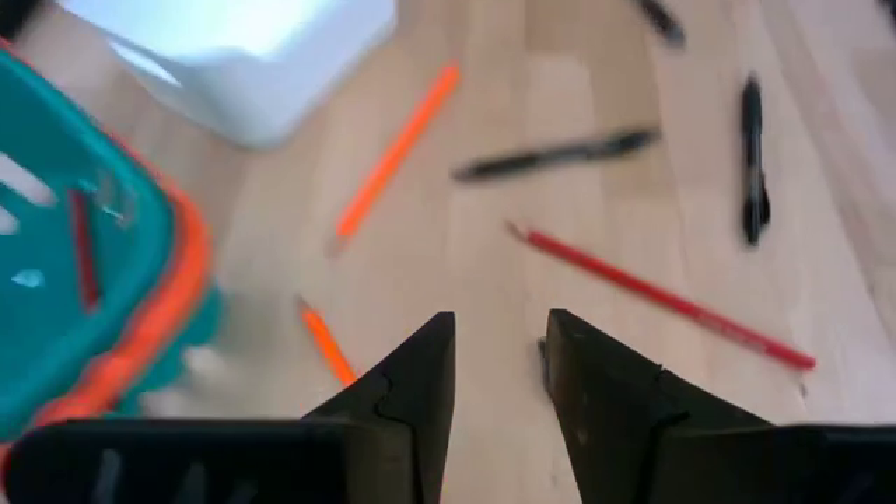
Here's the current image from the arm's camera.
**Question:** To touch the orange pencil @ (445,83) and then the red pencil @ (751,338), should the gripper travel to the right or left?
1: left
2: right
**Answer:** 2

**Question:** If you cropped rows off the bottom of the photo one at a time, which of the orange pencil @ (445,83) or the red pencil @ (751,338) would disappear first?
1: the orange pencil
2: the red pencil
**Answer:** 2

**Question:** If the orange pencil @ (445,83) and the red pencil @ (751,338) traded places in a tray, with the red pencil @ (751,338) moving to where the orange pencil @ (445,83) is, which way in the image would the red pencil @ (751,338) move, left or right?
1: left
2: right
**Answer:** 1

